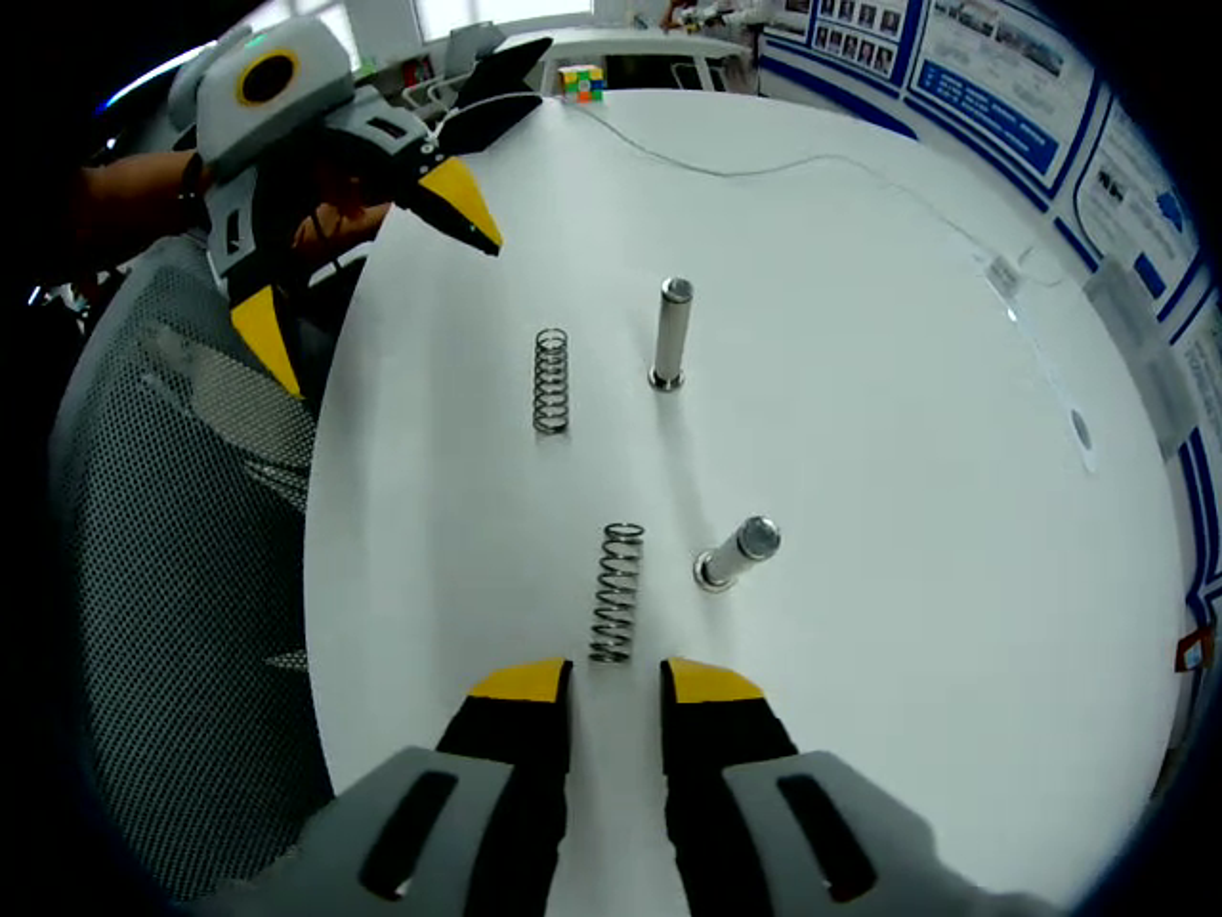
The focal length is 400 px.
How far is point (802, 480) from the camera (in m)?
0.164
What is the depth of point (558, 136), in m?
0.323
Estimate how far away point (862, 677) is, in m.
0.129
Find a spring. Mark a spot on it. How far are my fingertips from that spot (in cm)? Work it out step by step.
Where the fingertips would meet: at (630, 655), depth ≈ 12.5 cm
Spring: at (621, 535), depth ≈ 15.6 cm
Ahead = object depth - fingertip depth = 15.6 - 12.5 = 3.1 cm
Right of the fingertips ≈ -0.3 cm
Down from the fingertips ≈ -3.7 cm
Straight-line distance = √(ahead² + right² + down²) = √(3.1² + (-0.3)² + (-3.7)²) = 4.8 cm
